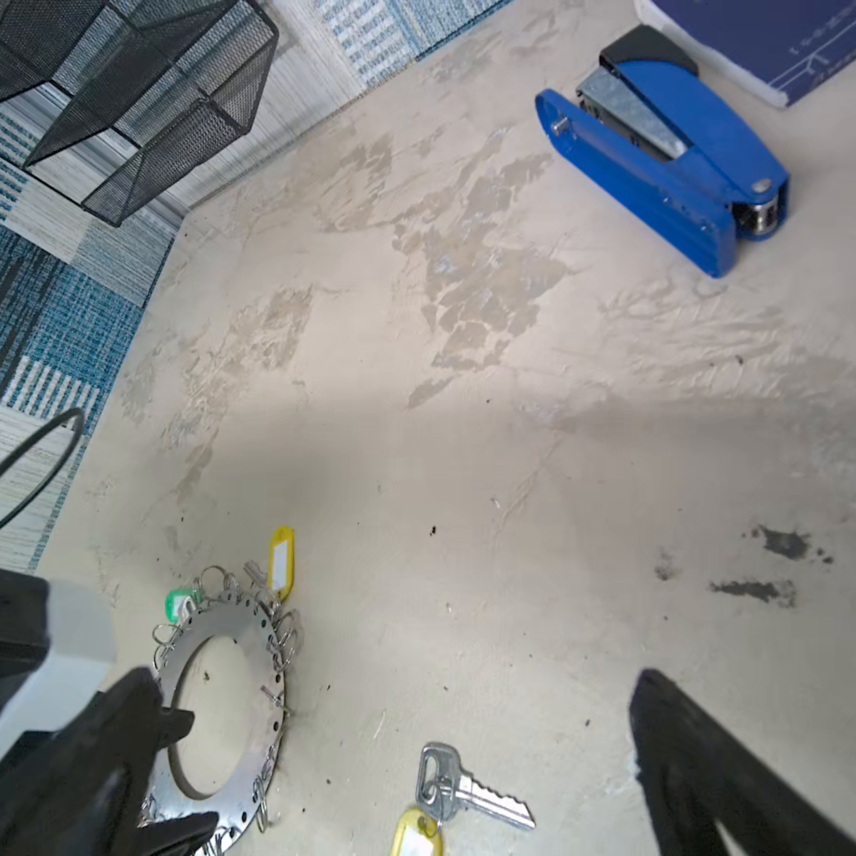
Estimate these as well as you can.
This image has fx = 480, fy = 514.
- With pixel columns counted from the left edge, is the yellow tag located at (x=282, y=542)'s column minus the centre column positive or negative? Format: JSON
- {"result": "negative"}
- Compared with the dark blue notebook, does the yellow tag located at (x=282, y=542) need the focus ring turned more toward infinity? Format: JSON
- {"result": "yes"}
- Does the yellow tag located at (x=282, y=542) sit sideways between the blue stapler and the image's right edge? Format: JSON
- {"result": "no"}
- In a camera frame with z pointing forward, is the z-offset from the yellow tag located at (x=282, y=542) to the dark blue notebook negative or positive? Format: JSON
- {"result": "negative"}
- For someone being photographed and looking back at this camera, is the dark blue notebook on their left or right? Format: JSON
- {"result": "left"}
